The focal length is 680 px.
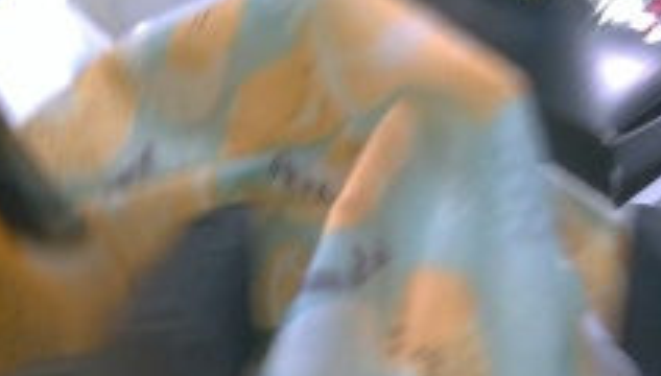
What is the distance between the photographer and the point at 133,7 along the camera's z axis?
1.285 ft

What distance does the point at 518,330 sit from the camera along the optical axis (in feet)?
0.253

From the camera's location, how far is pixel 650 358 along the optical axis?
85mm

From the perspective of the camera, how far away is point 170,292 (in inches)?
3.02

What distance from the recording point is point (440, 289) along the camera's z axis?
82mm

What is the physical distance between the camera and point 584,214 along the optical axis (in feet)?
0.605

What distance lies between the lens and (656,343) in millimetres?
84

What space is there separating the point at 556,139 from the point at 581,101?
0.012m

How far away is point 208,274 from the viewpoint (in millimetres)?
79

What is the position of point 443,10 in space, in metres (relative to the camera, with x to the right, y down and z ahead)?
(0.039, -0.061, 0.233)

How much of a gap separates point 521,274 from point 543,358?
0.010 meters

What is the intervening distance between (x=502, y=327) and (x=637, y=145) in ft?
0.397

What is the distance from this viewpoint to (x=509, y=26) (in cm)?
21.8

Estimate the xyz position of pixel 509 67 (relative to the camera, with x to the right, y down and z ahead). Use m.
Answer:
(0.054, -0.036, 0.202)

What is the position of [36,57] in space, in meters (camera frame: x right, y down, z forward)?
(-0.166, -0.074, 0.401)
